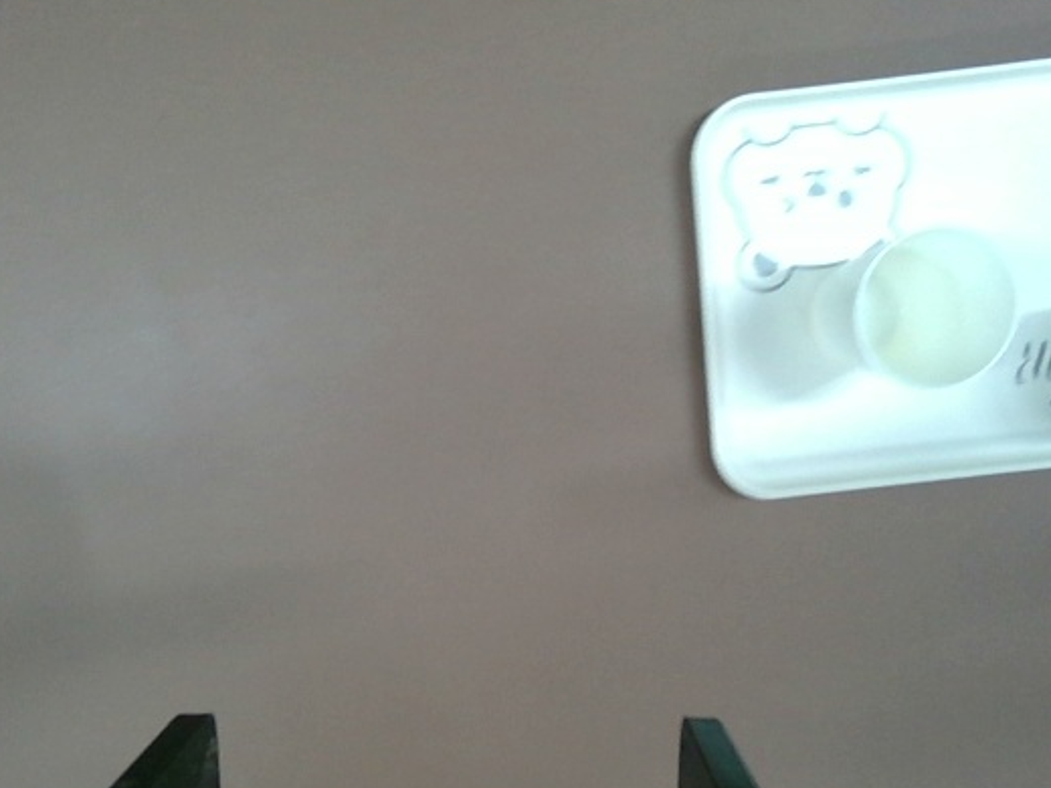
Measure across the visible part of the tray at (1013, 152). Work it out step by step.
Actual size ≈ 22.4 cm
Edges: (906, 78), (949, 477)
Apparent size = √((949 − 906)² + (477 − 78)²) = 401 px
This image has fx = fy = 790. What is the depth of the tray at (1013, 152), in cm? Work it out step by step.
Distance from the camera = focal length × actual size ÷ apparent size = 790 × 22.4 ÷ 401 = 44.1 cm
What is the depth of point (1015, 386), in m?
0.449
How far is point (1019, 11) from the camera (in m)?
0.418
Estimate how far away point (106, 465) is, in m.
0.463
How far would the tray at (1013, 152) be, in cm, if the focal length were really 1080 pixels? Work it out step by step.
Distance from the camera = focal length × actual size ÷ apparent size = 1080 × 22.4 ÷ 401 = 60.3 cm
